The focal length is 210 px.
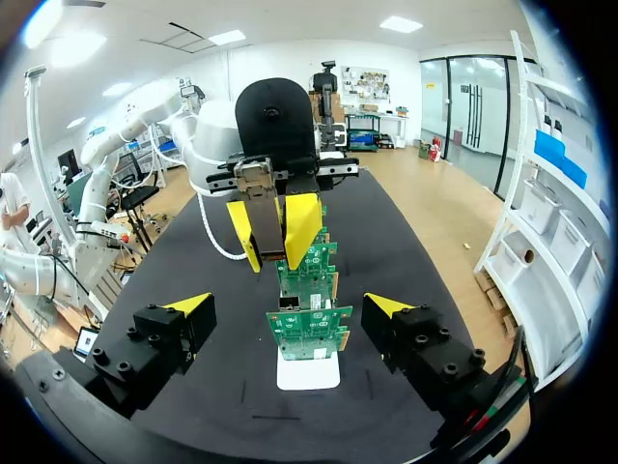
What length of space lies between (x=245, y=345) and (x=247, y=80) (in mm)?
4177

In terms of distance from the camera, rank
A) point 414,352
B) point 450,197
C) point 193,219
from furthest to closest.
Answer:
point 450,197 > point 193,219 > point 414,352

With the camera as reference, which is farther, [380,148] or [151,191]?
[380,148]

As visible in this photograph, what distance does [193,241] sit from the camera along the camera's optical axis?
477 mm

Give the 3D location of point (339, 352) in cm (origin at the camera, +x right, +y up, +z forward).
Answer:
(5.8, -17.1, 23.3)

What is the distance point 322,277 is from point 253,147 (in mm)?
156

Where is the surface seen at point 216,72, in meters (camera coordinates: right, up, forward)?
(-1.573, 3.010, 2.960)

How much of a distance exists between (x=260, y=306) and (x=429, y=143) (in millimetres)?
4234

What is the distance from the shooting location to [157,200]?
2.690 metres

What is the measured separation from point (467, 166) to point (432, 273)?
400.1cm

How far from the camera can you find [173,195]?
2744mm

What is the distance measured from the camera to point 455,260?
3.970 feet

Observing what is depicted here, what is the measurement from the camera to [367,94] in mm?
3287

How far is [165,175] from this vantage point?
385.2cm

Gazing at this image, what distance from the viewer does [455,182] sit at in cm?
232.5

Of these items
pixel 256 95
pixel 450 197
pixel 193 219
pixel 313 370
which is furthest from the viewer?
pixel 450 197

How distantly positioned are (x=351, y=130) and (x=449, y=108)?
7.203 feet

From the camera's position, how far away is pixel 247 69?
2955 millimetres

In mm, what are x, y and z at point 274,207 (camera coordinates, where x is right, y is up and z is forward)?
(-9, 8, 84)

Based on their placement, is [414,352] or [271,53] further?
[271,53]

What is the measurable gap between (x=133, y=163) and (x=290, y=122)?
8.531ft

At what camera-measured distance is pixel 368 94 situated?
3.287 metres

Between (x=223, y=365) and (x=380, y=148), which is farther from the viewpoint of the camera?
(x=380, y=148)
